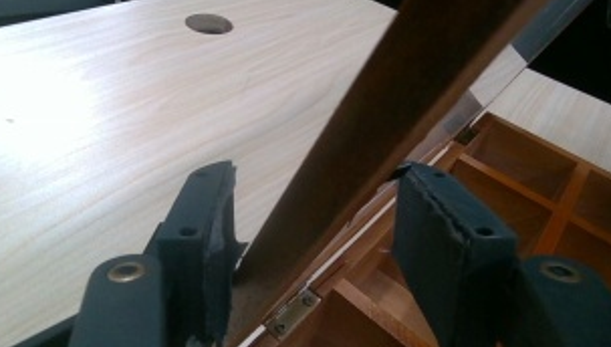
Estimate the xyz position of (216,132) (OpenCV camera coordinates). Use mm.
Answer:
(-65, -30, 316)

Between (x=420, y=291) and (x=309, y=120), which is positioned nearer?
(x=420, y=291)

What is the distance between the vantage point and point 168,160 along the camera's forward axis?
0.932 feet

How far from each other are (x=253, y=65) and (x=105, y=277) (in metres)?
0.35

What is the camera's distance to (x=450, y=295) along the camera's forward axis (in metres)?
0.07

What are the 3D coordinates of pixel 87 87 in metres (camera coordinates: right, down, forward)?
(-0.168, -0.066, 0.324)

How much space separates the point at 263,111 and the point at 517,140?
181 mm

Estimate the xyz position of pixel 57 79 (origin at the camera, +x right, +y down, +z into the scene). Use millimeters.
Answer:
(-193, -73, 324)

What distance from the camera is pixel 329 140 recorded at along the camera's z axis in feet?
0.20

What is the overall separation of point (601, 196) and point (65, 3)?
3.248ft

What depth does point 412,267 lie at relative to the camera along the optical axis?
8.7cm

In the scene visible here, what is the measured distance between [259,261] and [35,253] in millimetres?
185

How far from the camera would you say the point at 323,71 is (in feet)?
1.36

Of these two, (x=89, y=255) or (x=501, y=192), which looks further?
(x=501, y=192)

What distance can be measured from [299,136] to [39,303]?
20.3 centimetres

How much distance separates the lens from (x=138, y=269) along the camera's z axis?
6.6cm

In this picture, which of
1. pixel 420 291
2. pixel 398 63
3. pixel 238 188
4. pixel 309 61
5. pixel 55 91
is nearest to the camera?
pixel 398 63

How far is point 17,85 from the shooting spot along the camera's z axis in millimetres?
308

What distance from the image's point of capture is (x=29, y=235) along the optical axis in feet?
0.72

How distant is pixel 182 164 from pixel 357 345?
0.537 feet

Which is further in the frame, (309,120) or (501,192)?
(309,120)

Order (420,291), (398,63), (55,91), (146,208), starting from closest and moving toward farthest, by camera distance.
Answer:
(398,63)
(420,291)
(146,208)
(55,91)

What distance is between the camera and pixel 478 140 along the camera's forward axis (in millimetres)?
292
